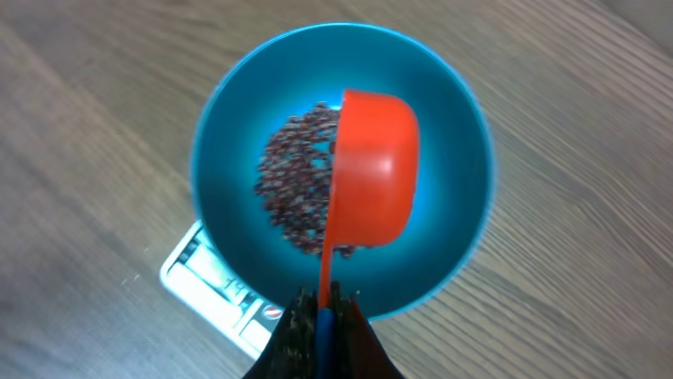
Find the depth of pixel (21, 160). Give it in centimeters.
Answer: Approximately 28.4 cm
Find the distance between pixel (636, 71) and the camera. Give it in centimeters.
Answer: Approximately 30.8 cm
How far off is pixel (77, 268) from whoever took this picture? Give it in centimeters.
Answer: Approximately 27.6 cm
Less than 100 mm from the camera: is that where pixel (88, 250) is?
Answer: No
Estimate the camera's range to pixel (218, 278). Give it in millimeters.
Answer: Approximately 262 mm
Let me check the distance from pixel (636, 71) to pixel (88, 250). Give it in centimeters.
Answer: Approximately 50.4 cm
